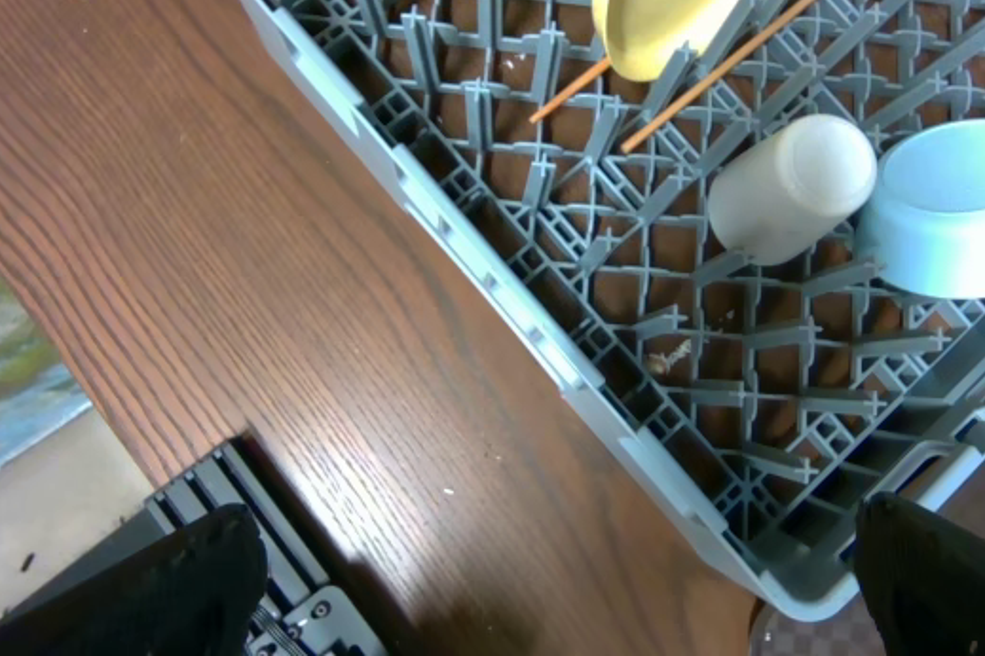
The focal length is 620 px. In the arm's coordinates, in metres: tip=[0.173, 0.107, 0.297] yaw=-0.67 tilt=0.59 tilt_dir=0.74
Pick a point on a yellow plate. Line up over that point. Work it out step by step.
Yellow plate: at (655, 10)
Spot straight below the gripper: (495, 427)
Gap right in the picture ≈ 0.090 m
Gap up in the picture ≈ 0.252 m
Picture right, in the arm's axes = (cos(yaw), sin(yaw)) = (cos(-0.67), sin(-0.67)) = (0.784, -0.621)
Picture up, in the arm's axes = (-sin(yaw), cos(yaw)) = (0.621, 0.784)
Move = gap right × picture right + gap up × picture up = 0.090 × (0.784, -0.621) + 0.252 × (0.621, 0.784) = (0.227, 0.142) m
Target = tip + move = (0.173, 0.107) + (0.227, 0.142) = (0.400, 0.249) m
Distance to move = √(0.227² + 0.142²) = 0.268 m
Lined up before moving (within 0.02 m)? 0.268 ≥ 0.02, so no
